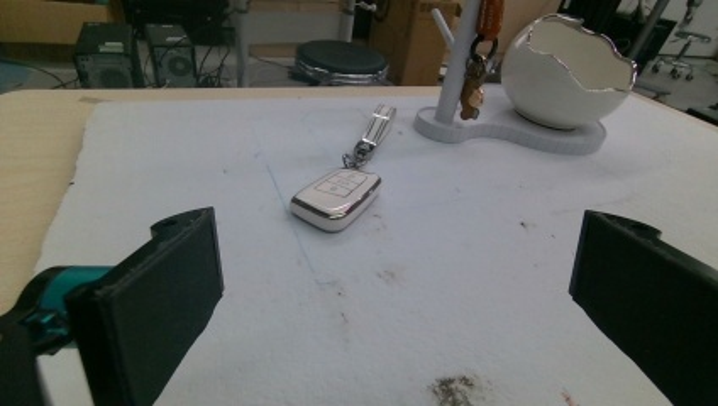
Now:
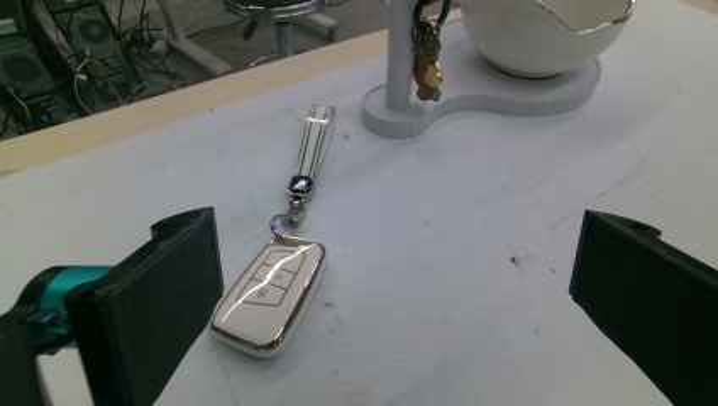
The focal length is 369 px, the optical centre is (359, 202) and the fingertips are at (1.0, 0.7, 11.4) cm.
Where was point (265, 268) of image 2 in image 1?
[336, 177]
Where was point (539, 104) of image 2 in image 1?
[554, 142]
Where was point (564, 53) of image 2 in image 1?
[577, 107]
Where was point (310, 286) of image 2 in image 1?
[370, 194]
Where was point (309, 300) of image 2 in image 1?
[365, 204]
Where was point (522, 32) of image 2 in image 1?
[547, 86]
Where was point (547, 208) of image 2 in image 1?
[553, 203]
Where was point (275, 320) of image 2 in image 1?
[342, 203]
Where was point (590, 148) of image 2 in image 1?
[592, 178]
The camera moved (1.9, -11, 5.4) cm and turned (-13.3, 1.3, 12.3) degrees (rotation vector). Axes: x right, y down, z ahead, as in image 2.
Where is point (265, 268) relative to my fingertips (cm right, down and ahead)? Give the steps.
In image 1: (336, 177)
Lens distortion: small
Without the rotation = (336, 177) rotated by (13.3, -1.3, -12.3) degrees = (312, 95)
Shift in y = 95 − 268 = -173 px
Pixels from centre = 95 − 202 = -107 px
Depth = (focal length × move down − pixels from centre × move ahead) / shift = (369 × (-11) − (-107) × 5.4) / (-173) = (-4059 − (-577.8)) / (-173) = -3481.2 / (-173) = 20.1 cm
Right of the camera = (x − centre x) × depth / focal length = (265 − 359) × 20.1 / 369 = -5.1 cm
Down from the camera = (y − centre y) × depth / focal length = (268 − 202) × 20.1 / 369 = 3.6 cm
From the fingertips = (right, down, depth) − fingertips = (-5.1, 3.6, 20.1) − (1.0, 0.7, 11.4) = (-6.1, 2.9, 8.7) cm
Between the fingers? no
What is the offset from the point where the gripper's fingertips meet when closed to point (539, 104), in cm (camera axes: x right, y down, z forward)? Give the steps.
In image 1: (554, 142)
Lens distortion: small
Without the rotation = (554, 142) rotated by (13.3, -1.3, -12.3) degrees = (531, 7)
Shift in y = 7 − 104 = -97 px
Pixels from centre = 7 − 202 = -195 px
Depth = (focal length × move down − pixels from centre × move ahead) / shift = (369 × (-11) − (-195) × 5.4) / (-97) = (-4059 − (-1053)) / (-97) = -3006 / (-97) = 31.0 cm
Right of the camera ≈ 15.2 cm
Down from the camera ≈ -8.4 cm
From the fingertips = (right, down, depth) − fingertips = (15.2, -8.4, 31.0) − (1.0, 0.7, 11.4) = (14.2, -9.1, 19.6) cm
Between the fingers? no
